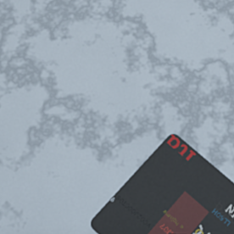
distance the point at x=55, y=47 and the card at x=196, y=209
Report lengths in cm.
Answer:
9.9
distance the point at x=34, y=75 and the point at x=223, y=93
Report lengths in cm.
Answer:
8.7
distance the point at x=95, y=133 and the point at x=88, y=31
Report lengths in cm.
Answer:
5.1
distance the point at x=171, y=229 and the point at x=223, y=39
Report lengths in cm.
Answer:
9.3
